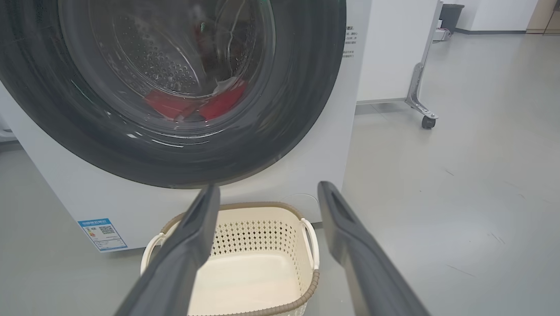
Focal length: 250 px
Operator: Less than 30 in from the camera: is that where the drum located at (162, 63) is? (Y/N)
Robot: Y
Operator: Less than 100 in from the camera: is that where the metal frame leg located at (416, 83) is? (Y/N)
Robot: Y
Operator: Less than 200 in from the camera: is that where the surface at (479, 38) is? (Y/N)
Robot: Y
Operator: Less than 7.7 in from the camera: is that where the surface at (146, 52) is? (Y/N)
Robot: N
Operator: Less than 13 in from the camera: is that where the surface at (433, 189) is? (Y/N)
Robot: N
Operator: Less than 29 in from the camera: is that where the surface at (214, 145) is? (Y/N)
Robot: Y
